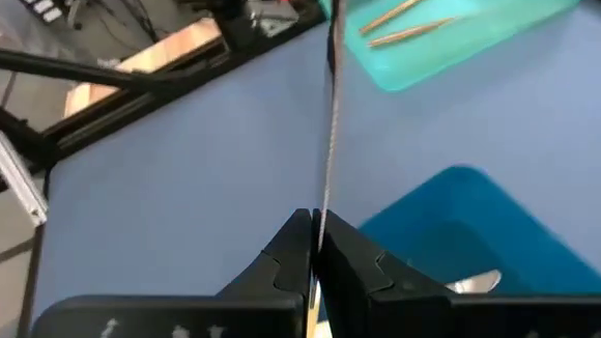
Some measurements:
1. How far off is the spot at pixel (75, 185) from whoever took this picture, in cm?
48.3 cm
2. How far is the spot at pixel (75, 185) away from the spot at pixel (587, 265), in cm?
57.4 cm
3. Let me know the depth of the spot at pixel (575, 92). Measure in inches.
12.9 in
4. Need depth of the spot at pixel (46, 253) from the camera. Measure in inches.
16.9 in
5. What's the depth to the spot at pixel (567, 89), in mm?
330 mm
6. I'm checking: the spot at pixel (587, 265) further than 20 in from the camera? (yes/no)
No
